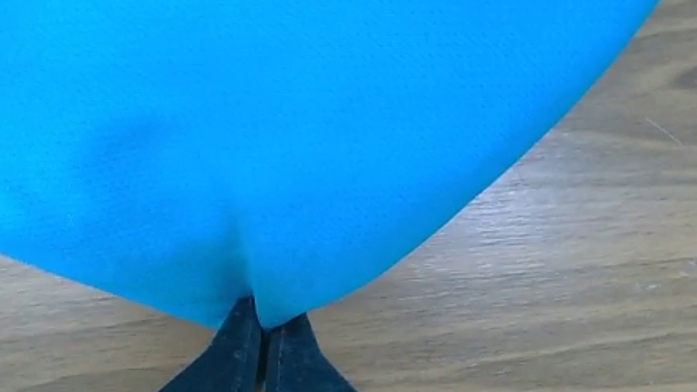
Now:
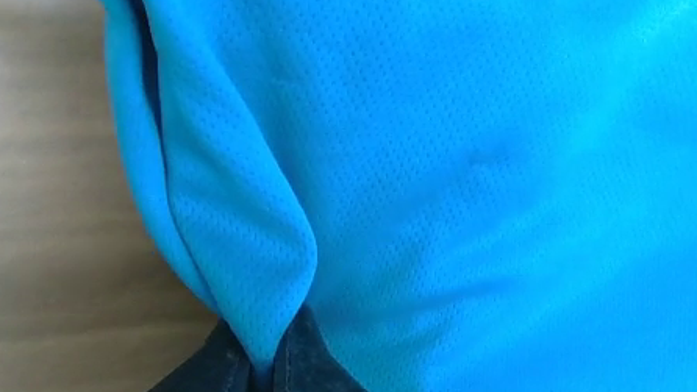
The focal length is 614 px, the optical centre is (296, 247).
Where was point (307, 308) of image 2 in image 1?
moved
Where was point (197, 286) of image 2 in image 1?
moved
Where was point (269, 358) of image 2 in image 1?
on the gripper
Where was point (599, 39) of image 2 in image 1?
out of view
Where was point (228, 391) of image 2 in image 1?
on the gripper
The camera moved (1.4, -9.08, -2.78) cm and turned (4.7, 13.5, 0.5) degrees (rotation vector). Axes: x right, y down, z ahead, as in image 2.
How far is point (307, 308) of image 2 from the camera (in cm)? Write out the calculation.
In image 1: it moved, so can't triangulate
Estimated depth ≈ 13.6 cm
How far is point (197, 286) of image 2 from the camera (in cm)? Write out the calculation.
In image 1: it moved, so can't triangulate
Estimated depth ≈ 12.2 cm
